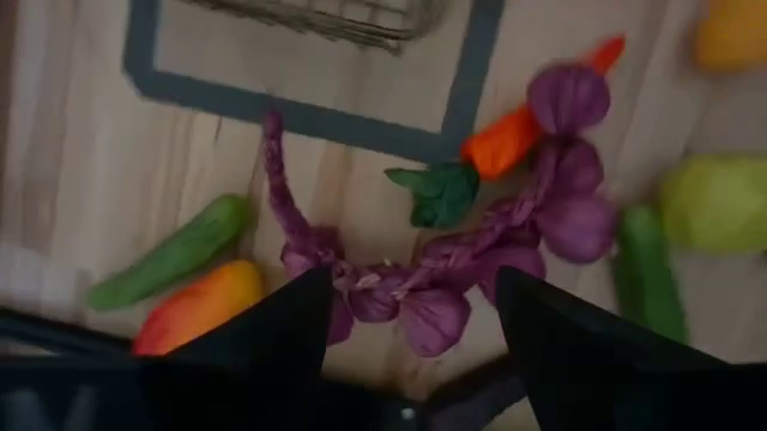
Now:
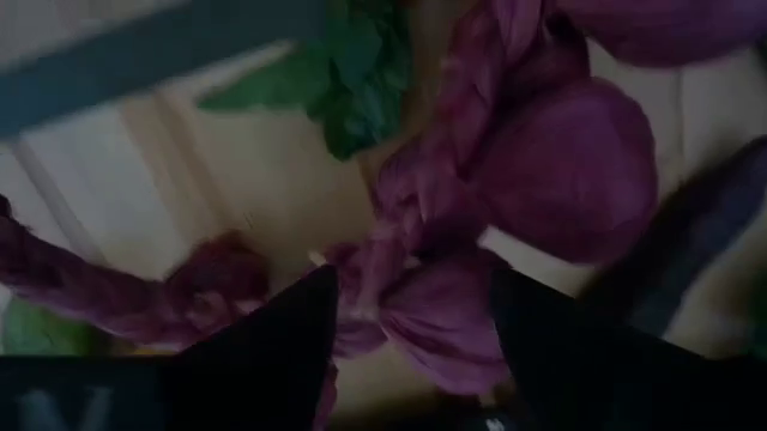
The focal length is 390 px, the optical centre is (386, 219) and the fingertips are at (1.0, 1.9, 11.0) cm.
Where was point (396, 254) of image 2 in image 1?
[428, 275]
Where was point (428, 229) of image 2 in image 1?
[448, 271]
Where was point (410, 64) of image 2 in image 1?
[470, 204]
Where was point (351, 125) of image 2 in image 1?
[427, 212]
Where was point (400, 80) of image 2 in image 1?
[463, 209]
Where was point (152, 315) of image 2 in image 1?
[307, 243]
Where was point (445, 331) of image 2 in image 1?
[435, 314]
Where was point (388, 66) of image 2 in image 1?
[462, 201]
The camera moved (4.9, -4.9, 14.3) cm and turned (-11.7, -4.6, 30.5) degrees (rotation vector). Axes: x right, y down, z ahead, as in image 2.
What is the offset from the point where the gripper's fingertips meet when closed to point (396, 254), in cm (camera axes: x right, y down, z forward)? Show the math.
Match in image 1: (428, 275)
Lens distortion: small
Without the rotation = (428, 275) rotated by (11.7, 4.6, -30.5) degrees = (461, 161)
Disparity in y = 161 − 254 = -93 px
Pixels from centre = 161 − 219 = -58 px
Depth = (focal length × move down − pixels from centre × move ahead) ÷ disparity = (390 × (-4.9) − (-58) × 14.3) ÷ (-93) = (-1911 − (-829.4)) ÷ (-93) = -1081.6 ÷ (-93) = 11.6 cm
Right of the camera = (x − centre x) × depth ÷ focal length = (396 − 386) × 11.6 ÷ 390 = 0.3 cm
Down from the camera = (y − centre y) × depth ÷ focal length = (254 − 219) × 11.6 ÷ 390 = 1.0 cm
Offset = (right, down, depth) − fingertips = (0.3, 1.0, 11.6) − (1.0, 1.9, 11.0) = (-0.7, -0.9, 0.6) cm
Between the fingers? maybe
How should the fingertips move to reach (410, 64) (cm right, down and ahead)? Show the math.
Match in image 1: (470, 204)
Lens distortion: small
Without the rotation = (470, 204) rotated by (11.7, 4.6, -30.5) degrees = (464, 73)
Disparity in x = 464 − 410 = 54 px
Pixels from centre = 464 − 386 = 78 px
Depth = (focal length × move right − pixels from centre × move ahead) ÷ disparity = (390 × 4.9 − 78 × 14.3) ÷ 54 = (1911 − 1115.4) ÷ 54 = 795.6 ÷ 54 = 14.7 cm
Right of the camera = (x − centre x) × depth ÷ focal length = (410 − 386) × 14.7 ÷ 390 = 0.9 cm
Down from the camera = (y − centre y) × depth ÷ focal length = (64 − 219) × 14.7 ÷ 390 = -5.8 cm
Offset = (right, down, depth) − fingertips = (0.9, -5.8, 14.7) − (1.0, 1.9, 11.0) = (-0.1, -7.7, 3.7) cm
Between the fingers? no
